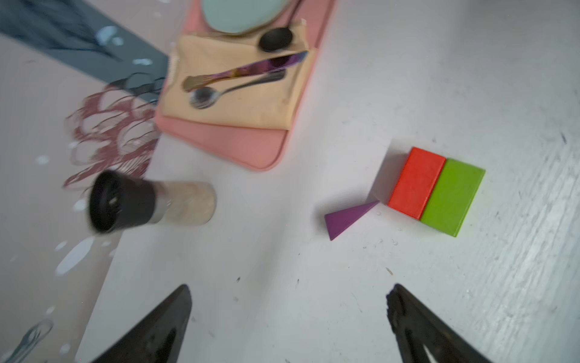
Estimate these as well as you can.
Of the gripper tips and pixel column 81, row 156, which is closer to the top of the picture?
pixel column 81, row 156
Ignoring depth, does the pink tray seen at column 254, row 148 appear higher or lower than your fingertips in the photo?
higher
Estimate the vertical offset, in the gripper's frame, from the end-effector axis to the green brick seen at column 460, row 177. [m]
up by 0.006 metres
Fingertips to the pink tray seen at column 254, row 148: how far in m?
about 0.226 metres
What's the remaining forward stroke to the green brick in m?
about 0.101 metres
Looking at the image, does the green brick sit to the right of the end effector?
yep
